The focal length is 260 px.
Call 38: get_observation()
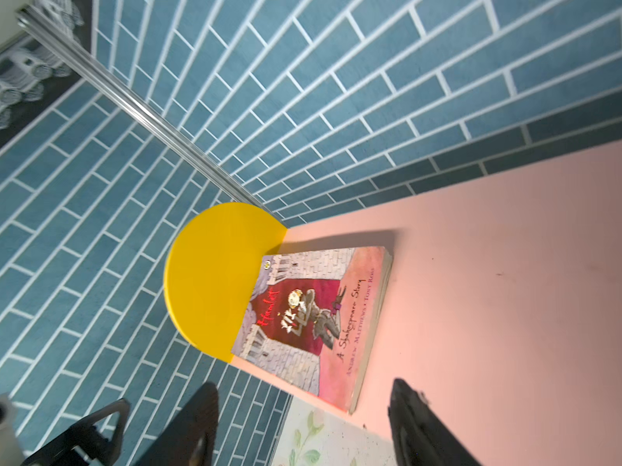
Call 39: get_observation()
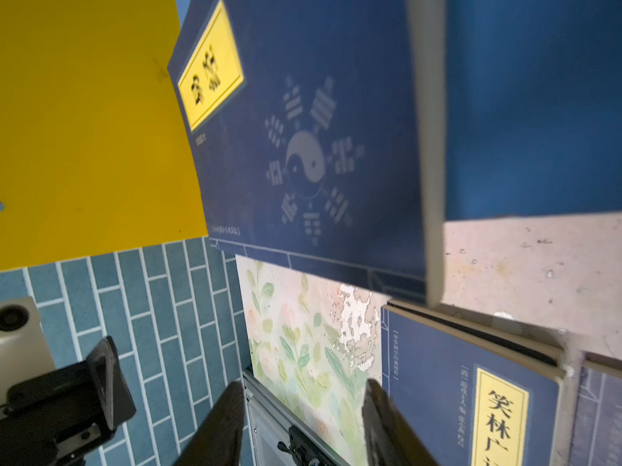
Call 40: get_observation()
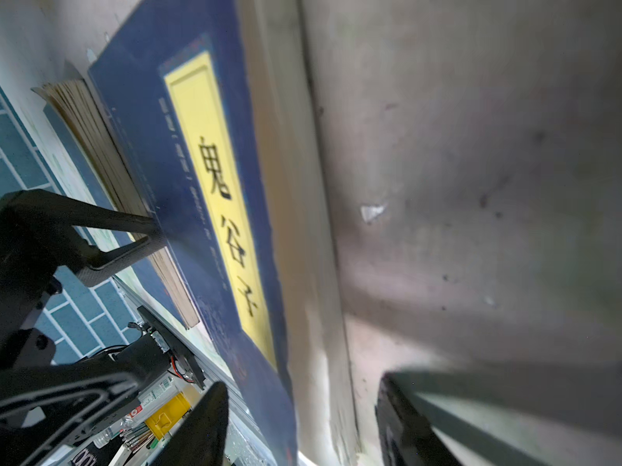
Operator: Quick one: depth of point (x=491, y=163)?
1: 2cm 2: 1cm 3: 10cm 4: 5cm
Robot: 4: 5cm
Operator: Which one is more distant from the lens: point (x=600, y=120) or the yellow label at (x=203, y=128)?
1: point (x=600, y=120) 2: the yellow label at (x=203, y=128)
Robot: 2: the yellow label at (x=203, y=128)
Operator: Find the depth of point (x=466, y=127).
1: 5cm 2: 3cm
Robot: 1: 5cm
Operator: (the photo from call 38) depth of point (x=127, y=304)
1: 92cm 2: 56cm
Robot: 2: 56cm
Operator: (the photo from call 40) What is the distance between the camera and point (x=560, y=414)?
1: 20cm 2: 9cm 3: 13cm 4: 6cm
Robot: 4: 6cm
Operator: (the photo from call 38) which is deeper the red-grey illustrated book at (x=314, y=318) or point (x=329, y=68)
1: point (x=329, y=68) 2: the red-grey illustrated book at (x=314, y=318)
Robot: 1: point (x=329, y=68)
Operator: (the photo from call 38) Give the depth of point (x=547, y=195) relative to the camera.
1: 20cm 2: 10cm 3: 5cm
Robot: 1: 20cm
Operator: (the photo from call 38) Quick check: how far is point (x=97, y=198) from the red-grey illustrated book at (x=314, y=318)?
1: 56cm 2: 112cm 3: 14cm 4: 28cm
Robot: 1: 56cm
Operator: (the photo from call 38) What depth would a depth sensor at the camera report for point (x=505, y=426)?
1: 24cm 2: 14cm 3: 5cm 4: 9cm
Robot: 2: 14cm
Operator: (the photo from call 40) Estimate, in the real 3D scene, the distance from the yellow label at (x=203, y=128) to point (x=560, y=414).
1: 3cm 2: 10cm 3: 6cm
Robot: 2: 10cm
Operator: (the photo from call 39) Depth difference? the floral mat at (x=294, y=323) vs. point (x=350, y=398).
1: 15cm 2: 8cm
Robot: 2: 8cm
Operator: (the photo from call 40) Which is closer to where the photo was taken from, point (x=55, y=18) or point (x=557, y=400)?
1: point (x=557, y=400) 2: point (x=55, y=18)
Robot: 1: point (x=557, y=400)
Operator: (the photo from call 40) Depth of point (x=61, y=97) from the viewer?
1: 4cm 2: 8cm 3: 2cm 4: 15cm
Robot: 4: 15cm
